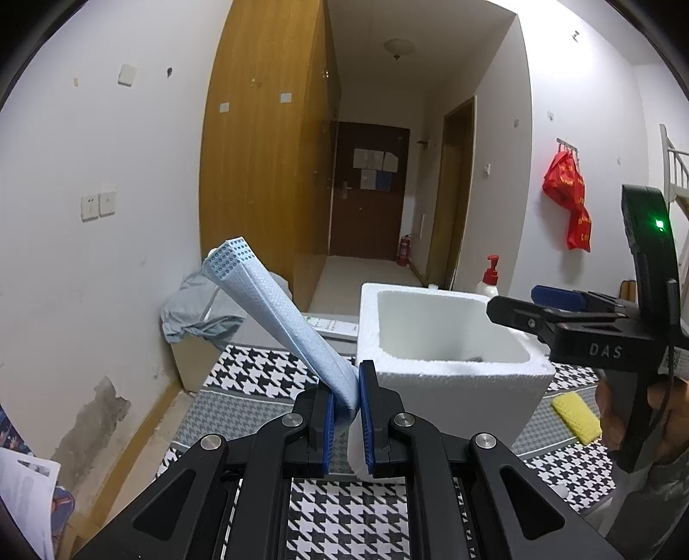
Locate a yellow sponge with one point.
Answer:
(577, 415)

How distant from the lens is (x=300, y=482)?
0.230 metres

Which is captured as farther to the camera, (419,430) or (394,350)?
(394,350)

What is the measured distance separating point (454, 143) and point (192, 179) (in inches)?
98.43

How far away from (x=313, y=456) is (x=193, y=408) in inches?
12.77

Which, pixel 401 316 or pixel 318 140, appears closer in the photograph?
pixel 401 316

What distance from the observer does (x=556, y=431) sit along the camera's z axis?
274 millimetres

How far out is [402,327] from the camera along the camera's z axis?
33.2cm

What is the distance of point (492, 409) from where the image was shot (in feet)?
0.592

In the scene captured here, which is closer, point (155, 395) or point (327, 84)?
point (155, 395)

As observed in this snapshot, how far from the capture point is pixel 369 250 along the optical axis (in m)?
3.968

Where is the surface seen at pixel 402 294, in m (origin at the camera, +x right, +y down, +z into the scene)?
(0.068, -0.007, 0.317)

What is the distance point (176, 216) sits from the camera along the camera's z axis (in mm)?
1096

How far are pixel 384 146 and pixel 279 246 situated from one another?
2866 millimetres

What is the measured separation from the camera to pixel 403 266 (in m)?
3.792

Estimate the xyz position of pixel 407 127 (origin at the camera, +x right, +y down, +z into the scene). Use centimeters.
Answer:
(88.4, -250.5, 320.1)

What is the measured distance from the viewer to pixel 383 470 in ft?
0.216

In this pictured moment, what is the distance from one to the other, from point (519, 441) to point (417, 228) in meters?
3.438
